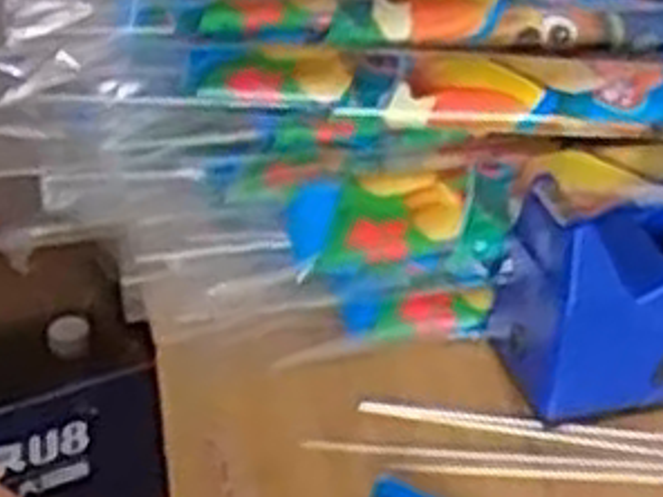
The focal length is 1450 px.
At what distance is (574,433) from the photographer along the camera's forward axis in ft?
2.031

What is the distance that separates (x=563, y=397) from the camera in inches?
24.41

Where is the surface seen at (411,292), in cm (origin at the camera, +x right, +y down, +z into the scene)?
(3.7, 2.0, 66.8)

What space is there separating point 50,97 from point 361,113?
15.4 cm

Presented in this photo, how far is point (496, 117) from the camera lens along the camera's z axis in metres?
0.697

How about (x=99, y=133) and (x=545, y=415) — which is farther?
(x=99, y=133)

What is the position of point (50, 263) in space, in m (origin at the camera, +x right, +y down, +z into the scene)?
(-0.224, 0.011, 1.174)

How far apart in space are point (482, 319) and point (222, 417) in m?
0.132

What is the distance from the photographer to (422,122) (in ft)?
2.295

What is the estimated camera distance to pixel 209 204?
2.254 feet

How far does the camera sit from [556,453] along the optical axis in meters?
0.613

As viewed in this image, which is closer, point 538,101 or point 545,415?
point 545,415

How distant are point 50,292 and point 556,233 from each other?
2.179ft

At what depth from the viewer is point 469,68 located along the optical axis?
71.7 cm

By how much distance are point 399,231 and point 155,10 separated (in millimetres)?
213

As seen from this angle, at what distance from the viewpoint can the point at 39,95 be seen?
0.725m

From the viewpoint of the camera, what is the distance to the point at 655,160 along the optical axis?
696 millimetres

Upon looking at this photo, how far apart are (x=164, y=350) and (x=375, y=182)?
0.403 feet

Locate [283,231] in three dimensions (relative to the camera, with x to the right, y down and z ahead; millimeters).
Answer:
(-22, -8, 677)

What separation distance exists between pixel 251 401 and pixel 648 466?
173 mm

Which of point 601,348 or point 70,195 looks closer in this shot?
point 601,348
